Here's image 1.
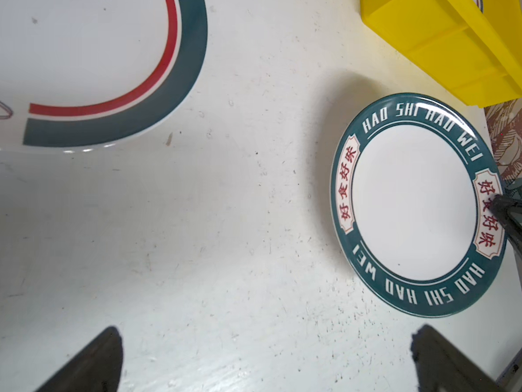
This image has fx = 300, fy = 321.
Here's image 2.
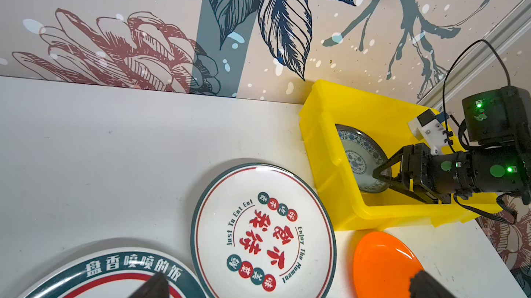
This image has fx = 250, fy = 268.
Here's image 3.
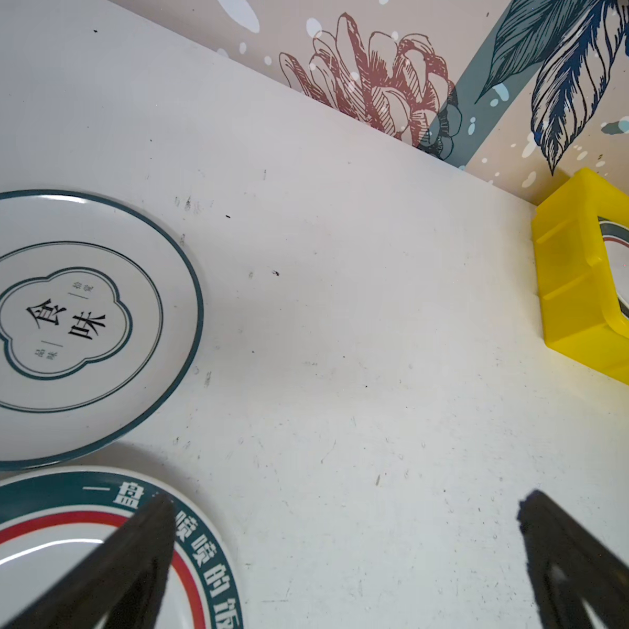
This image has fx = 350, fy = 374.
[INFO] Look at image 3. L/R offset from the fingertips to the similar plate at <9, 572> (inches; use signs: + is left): 7
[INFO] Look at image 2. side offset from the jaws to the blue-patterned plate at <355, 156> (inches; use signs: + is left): -6
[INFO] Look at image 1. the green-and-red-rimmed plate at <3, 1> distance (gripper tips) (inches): 7
